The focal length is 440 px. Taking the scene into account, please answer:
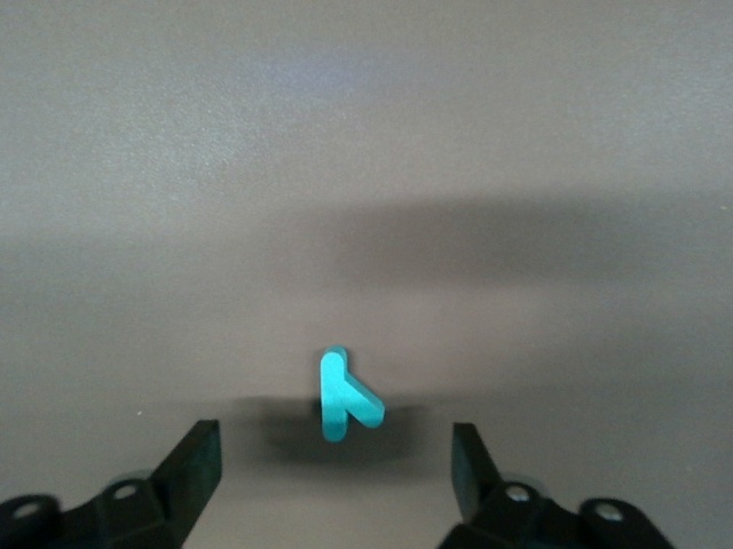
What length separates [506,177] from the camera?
149mm

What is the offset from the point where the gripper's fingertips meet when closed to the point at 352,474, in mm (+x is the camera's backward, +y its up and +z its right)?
(-9, -18, 4)

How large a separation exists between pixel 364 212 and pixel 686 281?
115mm

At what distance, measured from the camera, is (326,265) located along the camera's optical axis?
0.157 metres

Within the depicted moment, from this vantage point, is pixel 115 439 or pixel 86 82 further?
pixel 115 439

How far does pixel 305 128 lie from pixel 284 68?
0.020 metres

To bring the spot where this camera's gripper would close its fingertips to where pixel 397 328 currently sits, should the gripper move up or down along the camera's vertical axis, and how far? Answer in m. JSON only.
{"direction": "up", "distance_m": 0.041}

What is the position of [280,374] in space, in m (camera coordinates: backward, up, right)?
(-0.166, -0.037, -0.034)

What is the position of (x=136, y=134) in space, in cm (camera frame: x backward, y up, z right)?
(-15.1, 4.9, -8.0)

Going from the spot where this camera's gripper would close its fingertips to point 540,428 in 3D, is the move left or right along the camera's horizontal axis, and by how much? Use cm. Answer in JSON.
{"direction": "right", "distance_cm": 7.5}

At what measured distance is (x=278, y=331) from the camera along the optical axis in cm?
16.3

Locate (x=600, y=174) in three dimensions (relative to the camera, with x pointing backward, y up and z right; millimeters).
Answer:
(-147, 34, 77)

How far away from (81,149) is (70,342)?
73 millimetres

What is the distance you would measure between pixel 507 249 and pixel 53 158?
162mm

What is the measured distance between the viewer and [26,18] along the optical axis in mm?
146

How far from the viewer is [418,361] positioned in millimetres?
163

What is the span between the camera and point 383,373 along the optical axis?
0.164 m

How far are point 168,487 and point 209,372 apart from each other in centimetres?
5.7

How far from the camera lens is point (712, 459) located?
16.5cm

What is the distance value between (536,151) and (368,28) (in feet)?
0.223

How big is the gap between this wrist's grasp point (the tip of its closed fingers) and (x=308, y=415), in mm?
15

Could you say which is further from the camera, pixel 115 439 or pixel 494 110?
pixel 115 439

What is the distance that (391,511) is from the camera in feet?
0.577

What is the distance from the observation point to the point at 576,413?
0.539ft
